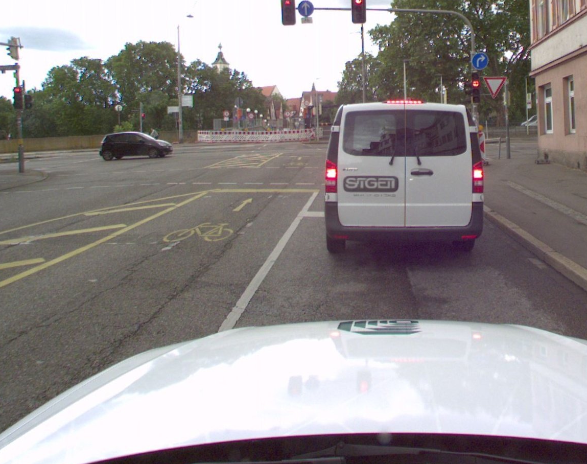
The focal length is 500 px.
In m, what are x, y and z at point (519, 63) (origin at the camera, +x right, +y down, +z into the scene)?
(23.62, -17.03, 46.71)

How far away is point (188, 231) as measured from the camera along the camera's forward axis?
26.2ft

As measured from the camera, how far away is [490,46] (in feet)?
127

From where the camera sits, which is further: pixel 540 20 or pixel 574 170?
pixel 540 20

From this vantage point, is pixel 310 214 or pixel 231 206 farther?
pixel 231 206

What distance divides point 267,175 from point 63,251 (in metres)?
9.18

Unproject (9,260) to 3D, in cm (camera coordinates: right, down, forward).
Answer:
(-332, 26, 675)

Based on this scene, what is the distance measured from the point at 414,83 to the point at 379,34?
6283 mm

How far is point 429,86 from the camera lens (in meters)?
46.0

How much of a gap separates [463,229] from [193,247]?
11.6 ft

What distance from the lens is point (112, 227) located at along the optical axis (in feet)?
27.9

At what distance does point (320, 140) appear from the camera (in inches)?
1575

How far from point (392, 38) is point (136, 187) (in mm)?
33599

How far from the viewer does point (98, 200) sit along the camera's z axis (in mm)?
11563

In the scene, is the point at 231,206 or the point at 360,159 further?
the point at 231,206

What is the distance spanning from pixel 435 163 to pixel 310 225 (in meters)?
3.16

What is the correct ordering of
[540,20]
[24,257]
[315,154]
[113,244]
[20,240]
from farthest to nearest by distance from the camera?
1. [315,154]
2. [540,20]
3. [20,240]
4. [113,244]
5. [24,257]

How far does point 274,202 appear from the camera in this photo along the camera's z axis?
10.5 meters

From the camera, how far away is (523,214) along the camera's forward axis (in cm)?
774

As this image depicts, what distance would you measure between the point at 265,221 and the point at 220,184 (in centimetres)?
547

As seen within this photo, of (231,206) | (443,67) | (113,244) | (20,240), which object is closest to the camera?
(113,244)

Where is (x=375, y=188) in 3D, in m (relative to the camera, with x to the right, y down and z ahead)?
(0.94, -0.47, 5.48)

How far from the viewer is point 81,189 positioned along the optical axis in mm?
14128
